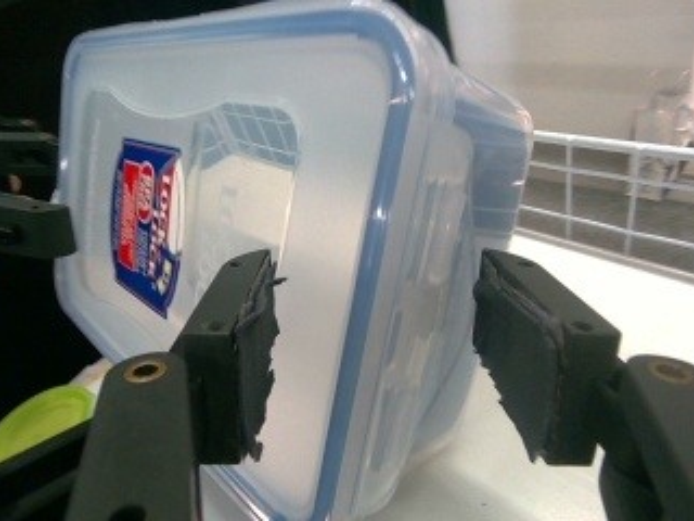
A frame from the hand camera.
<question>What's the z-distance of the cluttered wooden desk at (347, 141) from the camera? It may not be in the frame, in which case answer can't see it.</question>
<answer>can't see it</answer>
<question>Point to the box. It may not be in the frame, in which case answer can't see it.</question>
<answer>(311, 196)</answer>
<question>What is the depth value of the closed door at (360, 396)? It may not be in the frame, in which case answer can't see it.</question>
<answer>can't see it</answer>
